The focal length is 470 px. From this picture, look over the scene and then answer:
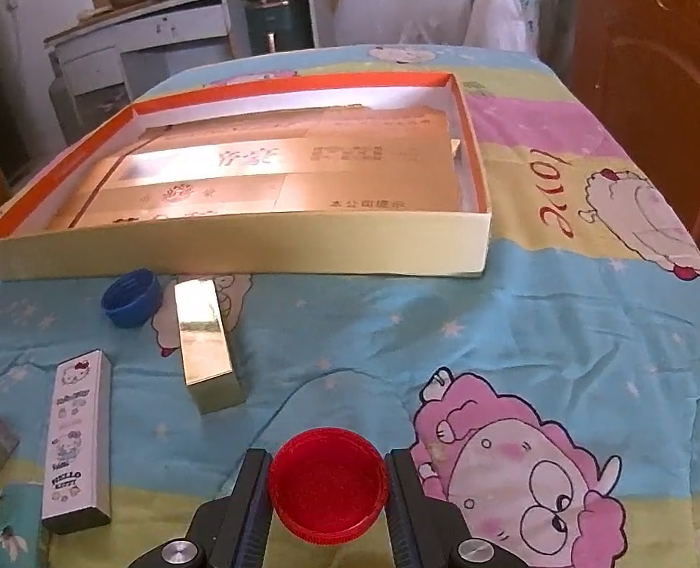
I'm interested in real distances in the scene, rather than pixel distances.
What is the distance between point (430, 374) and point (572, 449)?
0.192 feet

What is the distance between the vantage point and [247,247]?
211 mm

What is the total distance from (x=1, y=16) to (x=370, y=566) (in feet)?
10.506

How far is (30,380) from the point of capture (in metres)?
0.181

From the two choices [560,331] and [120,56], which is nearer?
[560,331]

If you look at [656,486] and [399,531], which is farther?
[656,486]

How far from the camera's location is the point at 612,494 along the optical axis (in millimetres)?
122

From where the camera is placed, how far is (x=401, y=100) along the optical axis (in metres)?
0.370

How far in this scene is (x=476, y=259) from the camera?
198mm

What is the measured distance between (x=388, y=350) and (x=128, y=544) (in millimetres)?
117

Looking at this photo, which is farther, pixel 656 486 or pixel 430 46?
pixel 430 46

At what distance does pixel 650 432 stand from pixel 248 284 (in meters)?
0.181

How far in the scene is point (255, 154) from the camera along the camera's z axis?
30.9cm

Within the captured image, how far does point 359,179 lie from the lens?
27.4cm

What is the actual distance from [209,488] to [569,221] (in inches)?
8.73

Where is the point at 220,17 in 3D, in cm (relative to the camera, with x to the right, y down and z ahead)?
(-47.0, -102.9, 151.8)

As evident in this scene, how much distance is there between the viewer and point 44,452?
150mm

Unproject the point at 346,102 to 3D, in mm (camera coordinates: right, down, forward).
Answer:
(-2, -156, 380)

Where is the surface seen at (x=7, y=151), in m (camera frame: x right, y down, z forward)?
(-2.071, -0.896, 2.215)

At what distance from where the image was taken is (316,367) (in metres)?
0.173

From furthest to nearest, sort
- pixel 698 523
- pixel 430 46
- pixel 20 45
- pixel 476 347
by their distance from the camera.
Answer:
1. pixel 20 45
2. pixel 430 46
3. pixel 476 347
4. pixel 698 523

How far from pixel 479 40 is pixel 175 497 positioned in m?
1.582

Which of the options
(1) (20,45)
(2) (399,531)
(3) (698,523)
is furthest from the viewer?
(1) (20,45)
